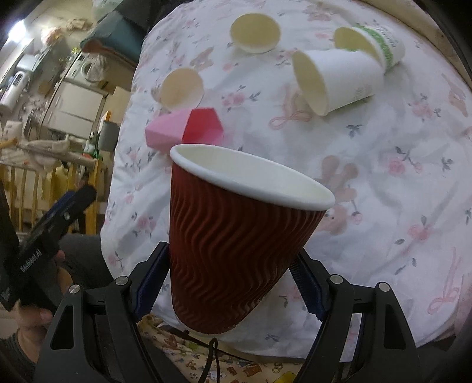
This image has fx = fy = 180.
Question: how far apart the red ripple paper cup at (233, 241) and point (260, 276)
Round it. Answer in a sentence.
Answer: The direct distance between the red ripple paper cup at (233, 241) and point (260, 276) works out to 0.03 meters.

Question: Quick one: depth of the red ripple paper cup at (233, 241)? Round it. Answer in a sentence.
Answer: The picture puts the red ripple paper cup at (233, 241) at a depth of 0.07 meters.

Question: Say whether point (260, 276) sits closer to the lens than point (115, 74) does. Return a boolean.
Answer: True

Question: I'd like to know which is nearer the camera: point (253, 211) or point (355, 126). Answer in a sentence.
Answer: In the comparison between point (253, 211) and point (355, 126), the closer to the camera is point (253, 211).

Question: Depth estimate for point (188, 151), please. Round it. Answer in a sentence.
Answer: Measured from the camera, point (188, 151) is 0.11 meters away.

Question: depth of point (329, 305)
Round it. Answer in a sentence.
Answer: From the lens, point (329, 305) is about 0.06 meters away.

